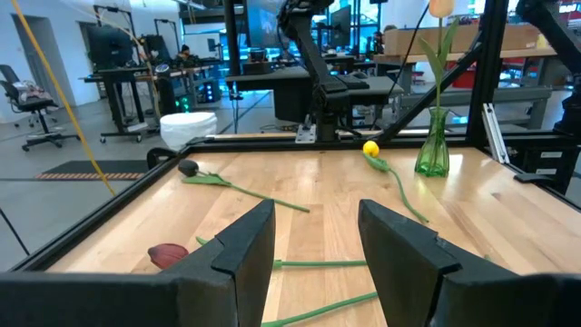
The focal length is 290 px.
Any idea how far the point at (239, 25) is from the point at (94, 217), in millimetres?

About 1133 mm.

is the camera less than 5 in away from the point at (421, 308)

Yes.

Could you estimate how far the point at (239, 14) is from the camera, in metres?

Its depth is about 1.332 m.

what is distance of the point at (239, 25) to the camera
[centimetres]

132.8 cm from the camera.

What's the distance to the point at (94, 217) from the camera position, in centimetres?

I'd estimate 45.4 cm.

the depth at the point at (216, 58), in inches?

202.8 in.

